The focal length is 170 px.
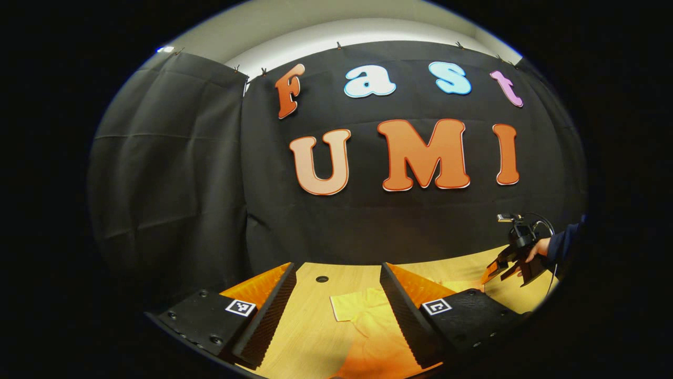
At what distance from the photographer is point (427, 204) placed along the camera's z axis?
25.45 inches

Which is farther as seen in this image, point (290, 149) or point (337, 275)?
point (290, 149)

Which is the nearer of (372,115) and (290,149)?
(372,115)

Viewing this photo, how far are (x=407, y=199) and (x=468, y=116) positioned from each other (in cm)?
55.0

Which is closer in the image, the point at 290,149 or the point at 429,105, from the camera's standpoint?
the point at 429,105

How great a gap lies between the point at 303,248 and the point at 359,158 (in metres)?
0.581

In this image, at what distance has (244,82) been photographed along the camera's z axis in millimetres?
912

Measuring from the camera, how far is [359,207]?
0.739 metres

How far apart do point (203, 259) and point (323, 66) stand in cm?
136.4

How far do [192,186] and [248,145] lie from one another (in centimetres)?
42.4

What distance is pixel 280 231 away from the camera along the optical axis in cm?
80.6

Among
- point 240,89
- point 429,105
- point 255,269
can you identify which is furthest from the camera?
point 240,89

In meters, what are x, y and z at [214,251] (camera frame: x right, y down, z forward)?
(-0.559, 0.312, 0.579)

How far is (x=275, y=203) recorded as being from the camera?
32.04 inches

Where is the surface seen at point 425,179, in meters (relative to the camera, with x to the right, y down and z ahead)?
(0.370, -0.058, 0.626)

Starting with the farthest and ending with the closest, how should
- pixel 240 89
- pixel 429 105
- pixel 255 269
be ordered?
pixel 240 89, pixel 255 269, pixel 429 105

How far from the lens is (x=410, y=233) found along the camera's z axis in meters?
0.684

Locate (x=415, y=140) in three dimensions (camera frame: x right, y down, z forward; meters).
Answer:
(0.332, -0.244, 0.620)

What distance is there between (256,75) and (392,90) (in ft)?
3.794

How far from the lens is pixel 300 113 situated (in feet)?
2.650

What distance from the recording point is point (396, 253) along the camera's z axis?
2.334 ft

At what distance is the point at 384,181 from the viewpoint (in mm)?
698

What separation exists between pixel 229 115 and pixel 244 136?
0.685ft
